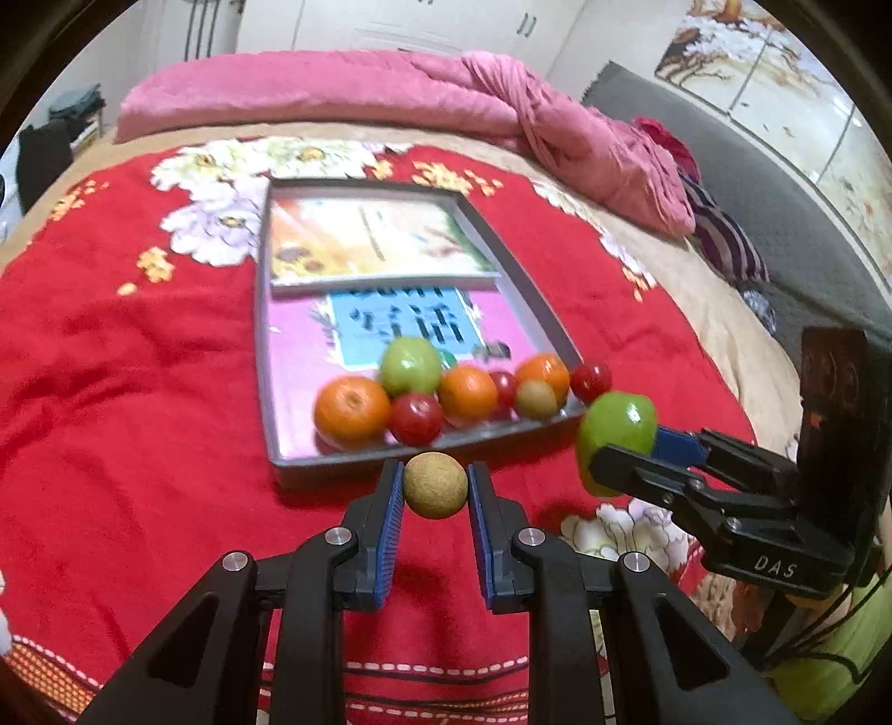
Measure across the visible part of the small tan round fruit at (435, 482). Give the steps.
Physical span ≈ 2.3 cm
Endpoints: (435, 452), (435, 519)
Span in pixels = 519 − 452 = 67 px
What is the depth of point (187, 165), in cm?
27.6
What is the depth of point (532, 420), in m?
0.21
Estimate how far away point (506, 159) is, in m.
0.62
